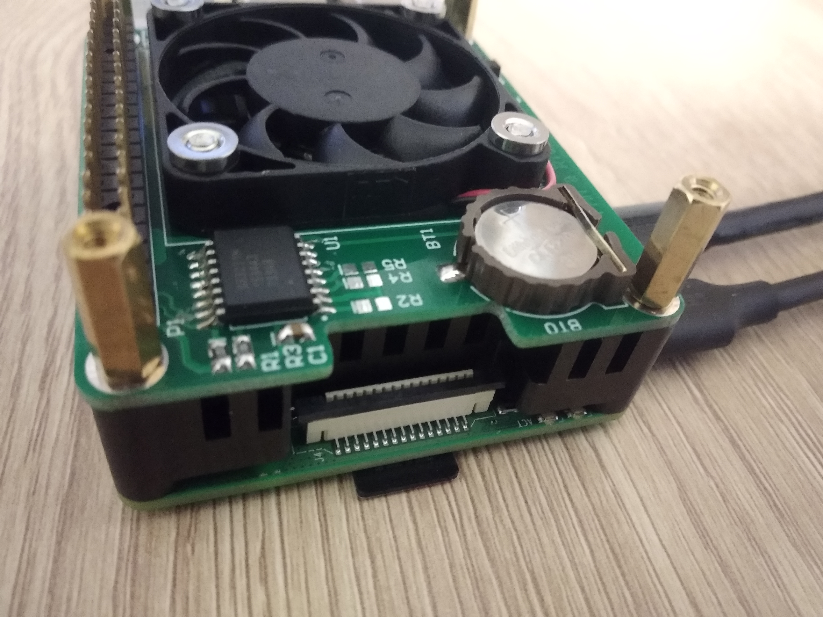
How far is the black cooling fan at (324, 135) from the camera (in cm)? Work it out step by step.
Opposite edges: (164, 178), (550, 150)
Actual size ≈ 4.8 cm
Size in pixels = √((550 − 164)² + (178 − 150)²) = 387 px
Focal length ≈ 620 px
Distance from the camera = focal length × actual size ÷ size in pixels = 620 × 4.8 ÷ 387 = 7.7 cm
